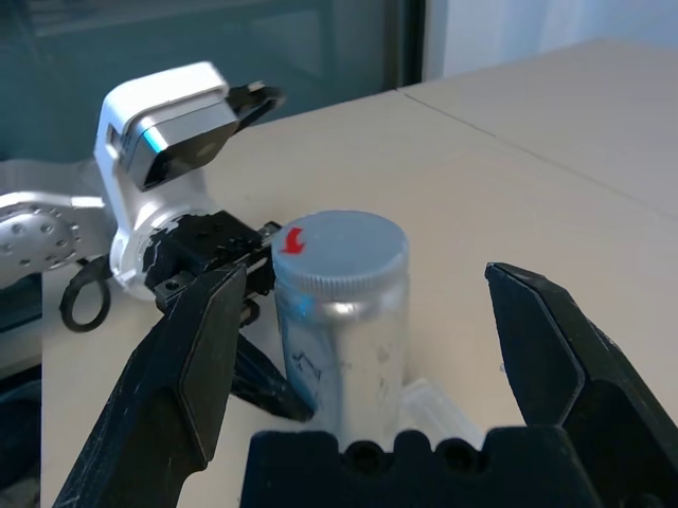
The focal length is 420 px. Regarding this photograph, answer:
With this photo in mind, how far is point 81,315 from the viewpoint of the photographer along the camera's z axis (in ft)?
1.22

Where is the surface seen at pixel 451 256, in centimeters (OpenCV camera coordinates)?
(11.1, 0.2, 39.0)

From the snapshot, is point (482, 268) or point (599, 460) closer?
point (599, 460)

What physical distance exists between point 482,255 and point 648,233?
15.8cm

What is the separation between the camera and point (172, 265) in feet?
0.72

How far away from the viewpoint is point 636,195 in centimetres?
43.9

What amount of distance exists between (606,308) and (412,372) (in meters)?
0.16

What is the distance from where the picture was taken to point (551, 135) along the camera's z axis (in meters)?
0.57

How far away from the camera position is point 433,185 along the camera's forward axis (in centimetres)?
49.6

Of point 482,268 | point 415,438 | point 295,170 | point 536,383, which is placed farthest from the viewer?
point 295,170

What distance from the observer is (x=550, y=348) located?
89 mm

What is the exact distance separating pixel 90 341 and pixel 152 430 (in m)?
0.33

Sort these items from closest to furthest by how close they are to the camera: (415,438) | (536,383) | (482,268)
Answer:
(415,438)
(536,383)
(482,268)

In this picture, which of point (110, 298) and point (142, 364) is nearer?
point (142, 364)

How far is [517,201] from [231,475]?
1.251 feet

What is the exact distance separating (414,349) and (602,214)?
10.26 inches

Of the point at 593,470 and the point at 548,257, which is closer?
the point at 593,470

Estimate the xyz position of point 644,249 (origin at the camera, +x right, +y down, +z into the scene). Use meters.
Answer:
(0.279, -0.004, 0.370)

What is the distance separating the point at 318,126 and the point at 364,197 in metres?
0.24

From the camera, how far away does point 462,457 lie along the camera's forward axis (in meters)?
0.06

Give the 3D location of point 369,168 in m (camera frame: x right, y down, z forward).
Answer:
(0.047, -0.111, 0.546)

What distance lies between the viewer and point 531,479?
0.06 metres

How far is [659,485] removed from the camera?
0.216 ft
